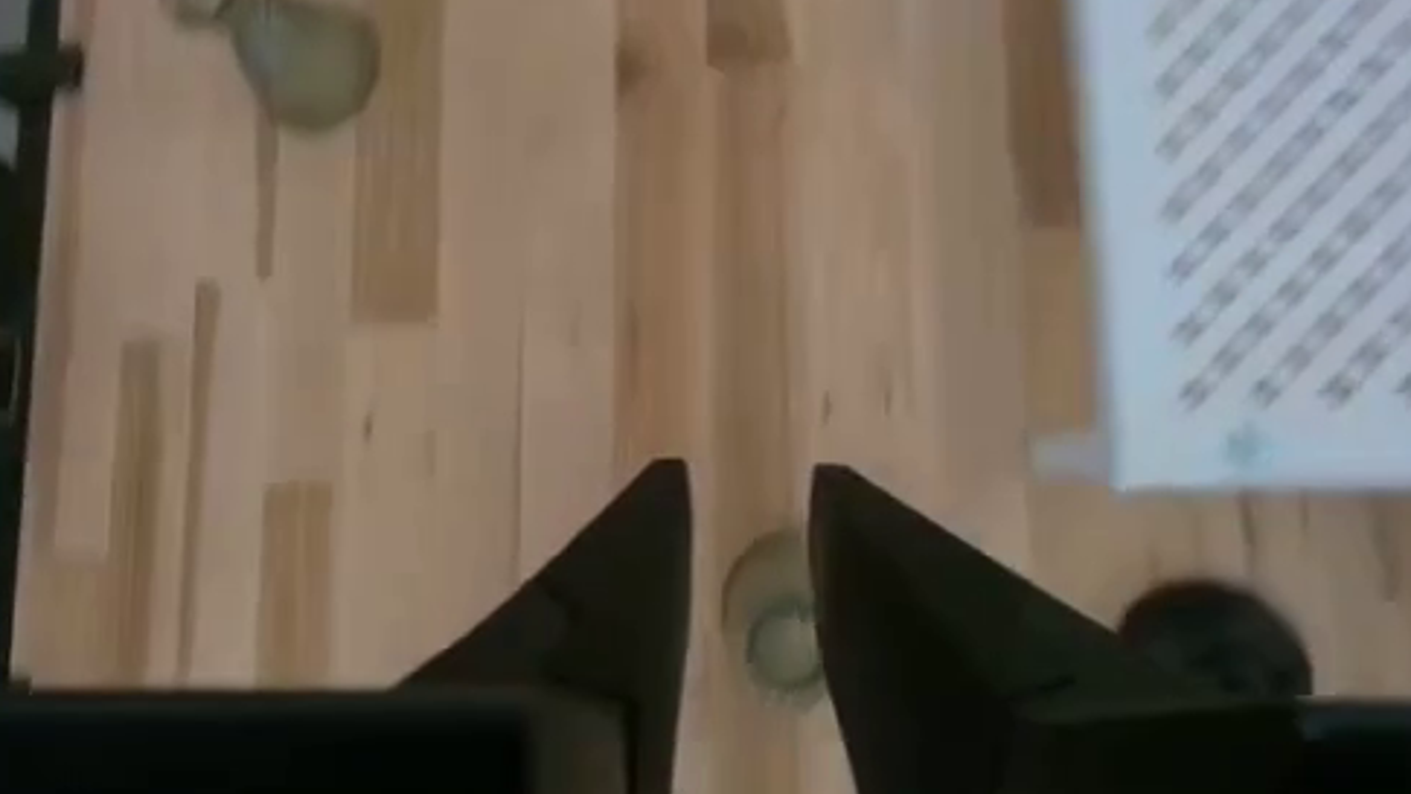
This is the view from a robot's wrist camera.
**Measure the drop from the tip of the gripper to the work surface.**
29.7 cm

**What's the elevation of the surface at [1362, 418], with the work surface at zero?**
15.4 cm

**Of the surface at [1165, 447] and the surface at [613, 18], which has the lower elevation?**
The surface at [613, 18]

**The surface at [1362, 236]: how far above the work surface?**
15.5 cm

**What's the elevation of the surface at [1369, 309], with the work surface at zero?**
15.4 cm

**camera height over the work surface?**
40.8 cm

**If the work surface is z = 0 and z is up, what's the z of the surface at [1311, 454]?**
15.4 cm

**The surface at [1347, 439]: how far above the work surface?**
15.4 cm

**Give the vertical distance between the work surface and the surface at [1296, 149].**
15.7 cm

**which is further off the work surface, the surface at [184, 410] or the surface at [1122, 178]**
The surface at [1122, 178]

